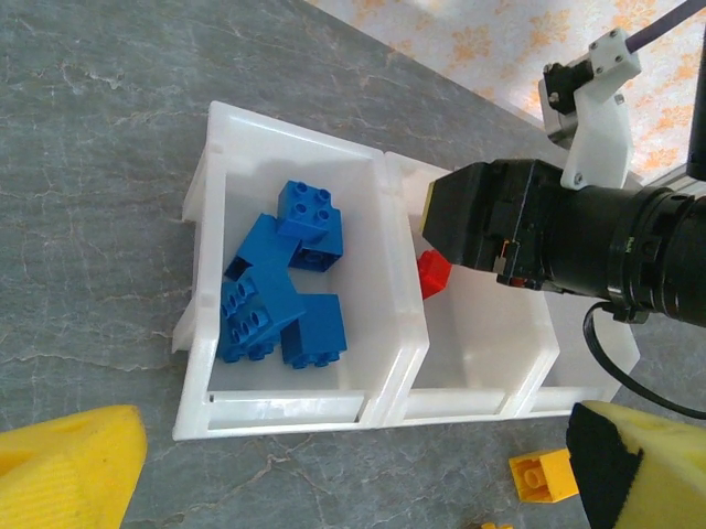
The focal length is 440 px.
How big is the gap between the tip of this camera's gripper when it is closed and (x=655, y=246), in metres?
0.166

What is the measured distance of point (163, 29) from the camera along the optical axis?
357mm

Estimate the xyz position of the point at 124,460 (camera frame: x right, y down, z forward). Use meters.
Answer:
(-0.046, 0.040, 0.089)

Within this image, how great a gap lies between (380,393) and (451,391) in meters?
0.061

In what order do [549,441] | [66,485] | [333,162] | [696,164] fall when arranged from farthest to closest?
1. [549,441]
2. [333,162]
3. [696,164]
4. [66,485]

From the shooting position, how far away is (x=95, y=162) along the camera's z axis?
0.282m

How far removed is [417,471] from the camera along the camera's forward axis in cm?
30.6

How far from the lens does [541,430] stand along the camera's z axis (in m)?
0.381

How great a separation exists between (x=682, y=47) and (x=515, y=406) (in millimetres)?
547

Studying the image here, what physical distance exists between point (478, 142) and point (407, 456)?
0.381 metres

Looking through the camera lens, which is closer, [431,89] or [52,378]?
[52,378]

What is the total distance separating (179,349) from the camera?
25.4 centimetres

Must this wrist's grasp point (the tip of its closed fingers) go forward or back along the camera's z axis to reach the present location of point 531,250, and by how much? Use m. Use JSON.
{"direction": "forward", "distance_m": 0.130}

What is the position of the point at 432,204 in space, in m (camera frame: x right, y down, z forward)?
(0.052, -0.037, 0.265)

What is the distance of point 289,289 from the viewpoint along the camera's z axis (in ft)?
0.725

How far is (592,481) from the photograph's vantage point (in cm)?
8.4

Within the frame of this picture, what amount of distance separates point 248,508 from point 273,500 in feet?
0.048

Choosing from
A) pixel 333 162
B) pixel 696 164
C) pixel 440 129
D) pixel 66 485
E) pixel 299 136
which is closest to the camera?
pixel 66 485

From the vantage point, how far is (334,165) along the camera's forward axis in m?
0.299

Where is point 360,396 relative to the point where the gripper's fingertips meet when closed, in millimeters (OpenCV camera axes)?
(6, 43, 163)

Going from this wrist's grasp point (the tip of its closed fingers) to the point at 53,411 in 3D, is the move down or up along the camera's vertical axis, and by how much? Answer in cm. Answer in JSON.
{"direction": "down", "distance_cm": 4.0}

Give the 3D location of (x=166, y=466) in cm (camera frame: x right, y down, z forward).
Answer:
(-9.8, 10.9, 23.2)

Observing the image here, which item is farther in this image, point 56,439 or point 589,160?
point 589,160

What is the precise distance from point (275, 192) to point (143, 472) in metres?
0.193

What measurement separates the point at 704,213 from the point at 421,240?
215mm

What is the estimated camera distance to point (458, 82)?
0.574 m
